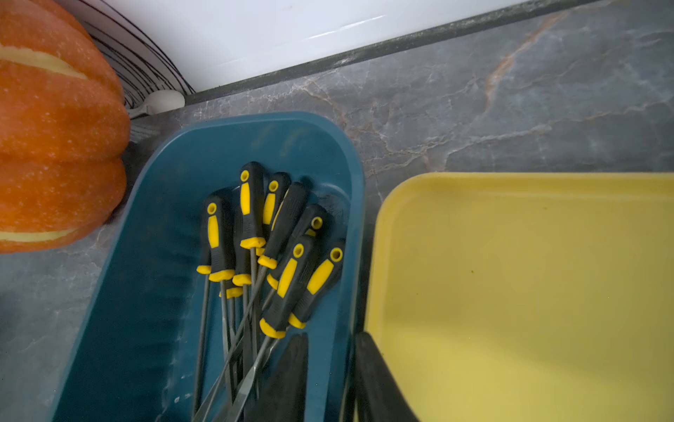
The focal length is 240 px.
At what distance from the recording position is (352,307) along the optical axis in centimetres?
9.3

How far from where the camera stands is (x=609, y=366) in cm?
10.3

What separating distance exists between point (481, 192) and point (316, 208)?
0.335 ft

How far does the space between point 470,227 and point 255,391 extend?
0.528 feet

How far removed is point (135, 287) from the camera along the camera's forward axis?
0.163 m

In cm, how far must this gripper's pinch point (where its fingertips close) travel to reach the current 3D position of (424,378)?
6.8

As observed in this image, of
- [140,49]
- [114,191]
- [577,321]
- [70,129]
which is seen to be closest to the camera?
[577,321]

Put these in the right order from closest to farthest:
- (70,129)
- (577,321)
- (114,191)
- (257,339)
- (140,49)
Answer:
(577,321)
(257,339)
(70,129)
(114,191)
(140,49)

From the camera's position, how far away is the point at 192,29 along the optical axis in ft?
0.810

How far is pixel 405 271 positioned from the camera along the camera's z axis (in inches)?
5.65

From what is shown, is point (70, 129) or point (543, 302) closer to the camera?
point (543, 302)

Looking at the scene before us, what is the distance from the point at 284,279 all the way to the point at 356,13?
0.225 metres

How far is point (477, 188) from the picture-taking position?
0.136 metres

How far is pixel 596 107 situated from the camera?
13.7 cm

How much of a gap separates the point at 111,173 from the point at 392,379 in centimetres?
29.4

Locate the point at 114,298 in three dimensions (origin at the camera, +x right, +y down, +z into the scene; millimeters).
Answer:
(-140, 53, 153)

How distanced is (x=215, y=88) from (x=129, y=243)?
0.223m

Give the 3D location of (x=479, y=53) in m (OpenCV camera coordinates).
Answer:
(0.111, -0.107, 0.173)

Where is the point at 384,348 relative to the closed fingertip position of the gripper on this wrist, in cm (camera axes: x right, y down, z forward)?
(3.1, 2.4, 4.1)

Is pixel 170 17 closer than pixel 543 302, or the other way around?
pixel 543 302

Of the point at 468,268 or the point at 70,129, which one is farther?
the point at 70,129

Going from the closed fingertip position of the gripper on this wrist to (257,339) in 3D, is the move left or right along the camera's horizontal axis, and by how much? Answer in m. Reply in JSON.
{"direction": "left", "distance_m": 0.048}

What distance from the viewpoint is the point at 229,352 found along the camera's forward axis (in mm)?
158

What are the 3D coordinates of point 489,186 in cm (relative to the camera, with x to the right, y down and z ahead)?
(9.0, -1.2, 13.3)

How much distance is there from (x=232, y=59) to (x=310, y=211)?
0.723 ft

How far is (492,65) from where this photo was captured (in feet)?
0.549

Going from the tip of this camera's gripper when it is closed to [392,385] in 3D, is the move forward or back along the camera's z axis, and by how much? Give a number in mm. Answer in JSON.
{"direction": "back", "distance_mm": 29}
